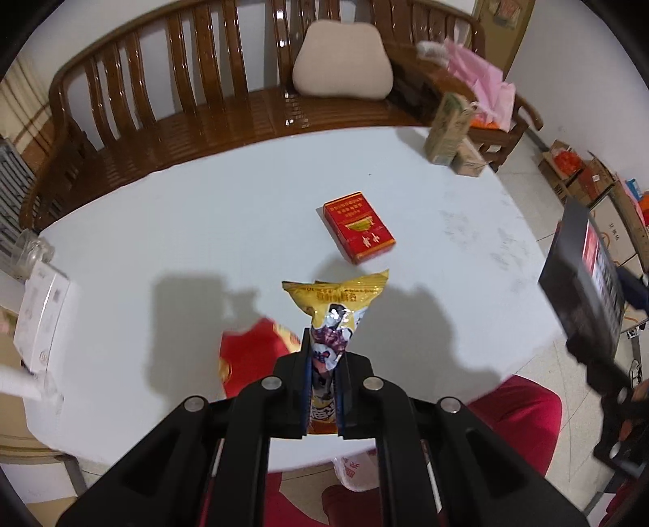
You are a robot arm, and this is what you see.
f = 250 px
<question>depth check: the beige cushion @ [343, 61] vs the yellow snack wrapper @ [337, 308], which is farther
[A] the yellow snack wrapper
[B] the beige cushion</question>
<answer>B</answer>
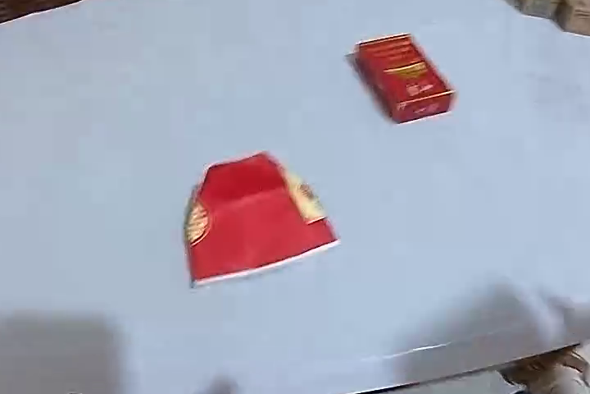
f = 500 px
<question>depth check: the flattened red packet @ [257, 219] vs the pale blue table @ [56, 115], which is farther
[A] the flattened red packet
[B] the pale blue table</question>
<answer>B</answer>
